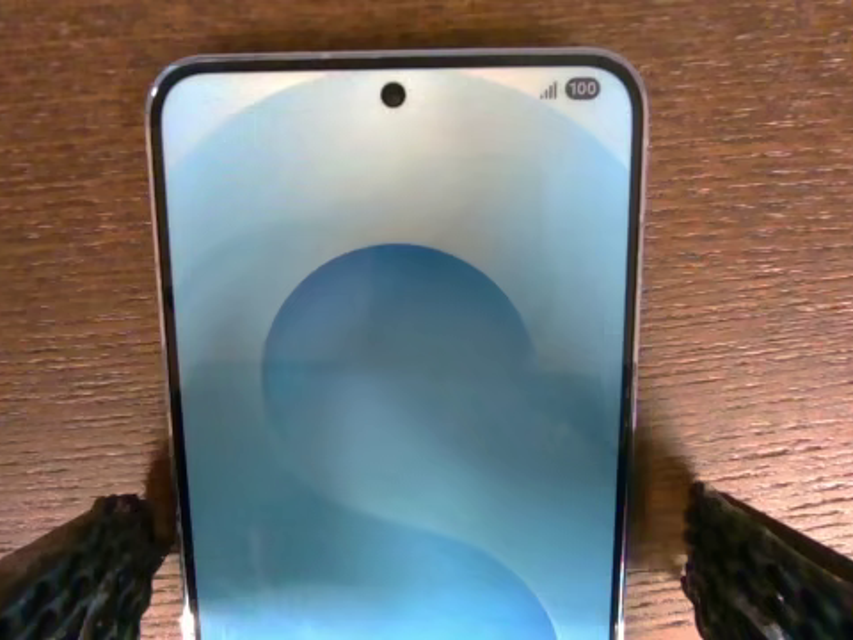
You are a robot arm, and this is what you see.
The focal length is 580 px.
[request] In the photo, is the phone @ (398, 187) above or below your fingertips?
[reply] above
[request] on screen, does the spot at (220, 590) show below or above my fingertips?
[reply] below
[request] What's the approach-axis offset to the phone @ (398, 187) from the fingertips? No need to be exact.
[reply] approximately 1 cm
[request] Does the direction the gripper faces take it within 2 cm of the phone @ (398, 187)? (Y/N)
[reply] N
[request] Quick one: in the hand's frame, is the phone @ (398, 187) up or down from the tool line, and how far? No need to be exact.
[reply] up 5 cm
